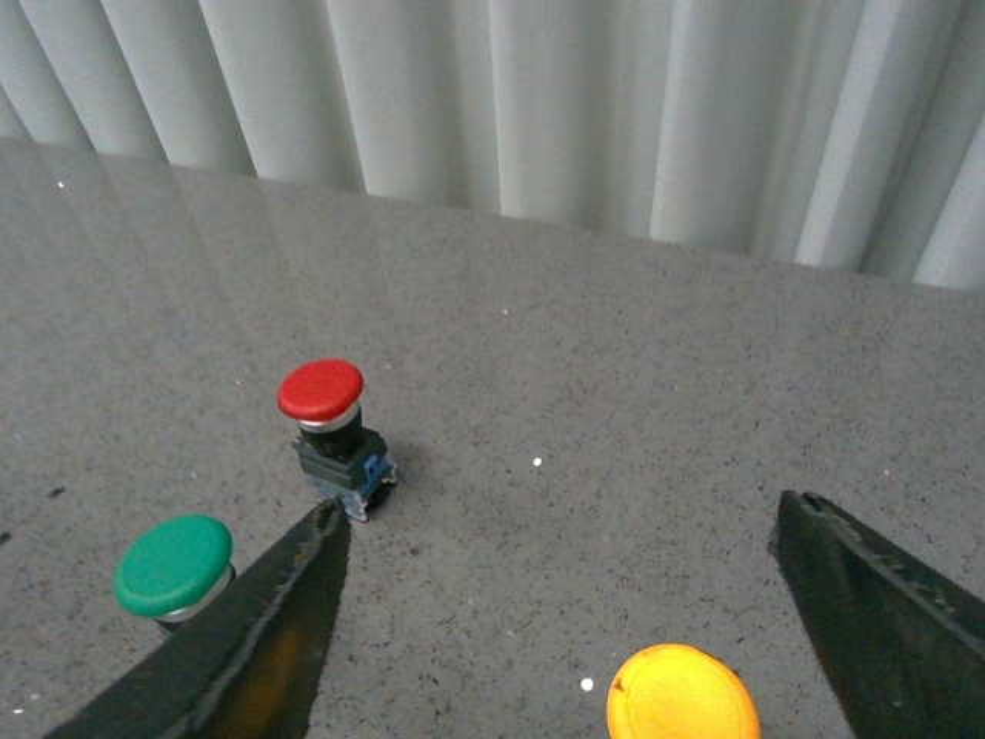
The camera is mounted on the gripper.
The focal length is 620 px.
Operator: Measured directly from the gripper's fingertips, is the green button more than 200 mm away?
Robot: no
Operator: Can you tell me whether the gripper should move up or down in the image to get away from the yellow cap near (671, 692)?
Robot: up
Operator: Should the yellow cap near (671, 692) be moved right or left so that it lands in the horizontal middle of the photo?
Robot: left
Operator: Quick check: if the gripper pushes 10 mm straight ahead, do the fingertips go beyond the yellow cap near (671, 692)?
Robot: no
